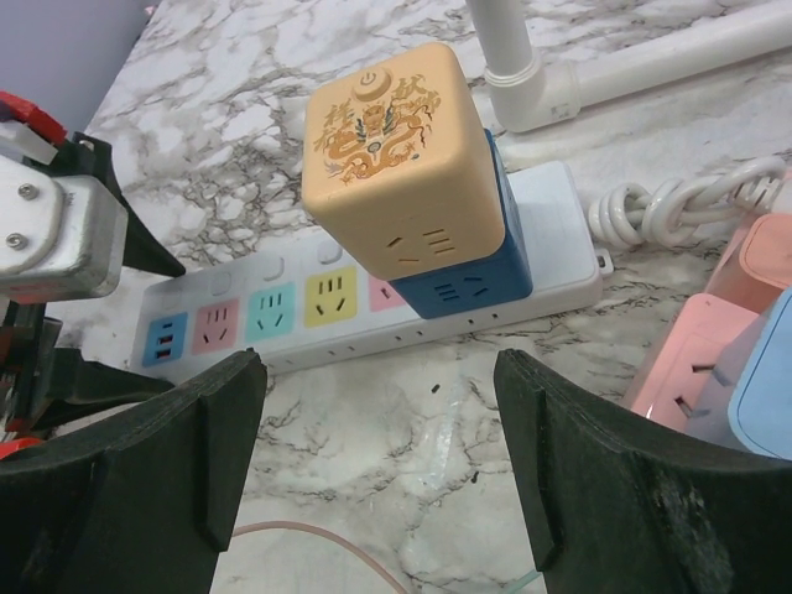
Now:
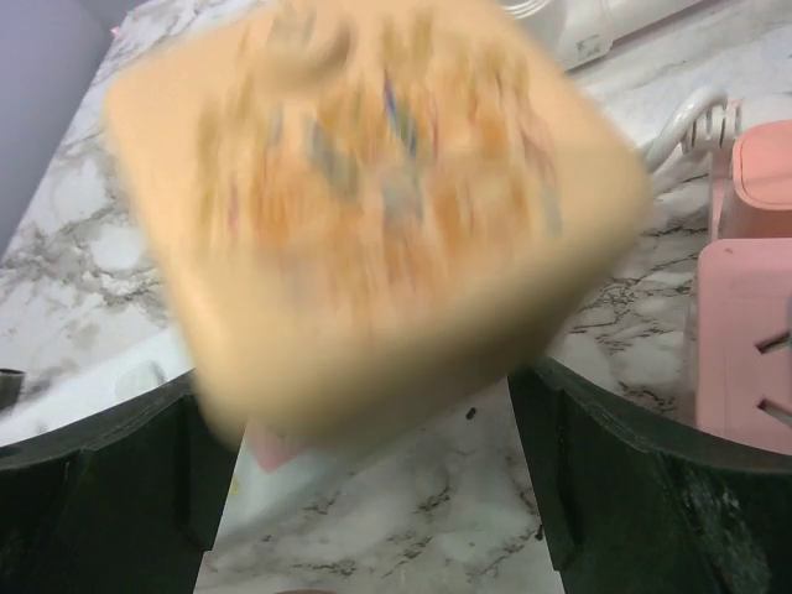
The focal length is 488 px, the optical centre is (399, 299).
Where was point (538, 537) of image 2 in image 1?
[473, 482]
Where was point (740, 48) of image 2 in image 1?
[672, 130]
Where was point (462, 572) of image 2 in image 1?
[415, 502]
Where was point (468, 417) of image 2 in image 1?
[433, 391]
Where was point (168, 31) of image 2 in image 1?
[204, 23]
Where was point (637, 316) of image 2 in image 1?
[566, 328]
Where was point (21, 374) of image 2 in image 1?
[60, 322]
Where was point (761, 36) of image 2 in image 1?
[688, 123]
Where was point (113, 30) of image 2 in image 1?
[148, 9]
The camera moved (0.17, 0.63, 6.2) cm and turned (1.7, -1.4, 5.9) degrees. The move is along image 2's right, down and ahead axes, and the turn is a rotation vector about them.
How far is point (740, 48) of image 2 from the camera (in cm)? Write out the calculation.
Same point in image 1: (672, 130)
Lens distortion: small
Corrected for the turn = (672, 130) rotated by (-1.7, 1.4, -5.9) degrees = (667, 116)
Disparity in x = 667 - 740 = -73 px
Pixels from centre = 667 - 399 = 268 px
Depth = (focal length · move right - pixels from centre · move ahead) / disparity = (488 · 0.17 - 268 · 6.2) / (-73) = (82.96 - 1661.6) / (-73) = -1578.64 / (-73) = 21.6 cm
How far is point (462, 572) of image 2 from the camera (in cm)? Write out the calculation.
Same point in image 1: (415, 502)
Lens distortion: small
Corrected for the turn = (415, 502) rotated by (-1.7, 1.4, -5.9) degrees = (449, 516)
Disparity in y = 516 - 572 = -56 px
Pixels from centre = 516 - 299 = 217 px
Depth = (focal length · move down - pixels from centre · move ahead) / disparity = (488 · 0.63 - 217 · 6.2) / (-56) = (307.44 - 1345.4) / (-56) = -1037.96 / (-56) = 18.5 cm
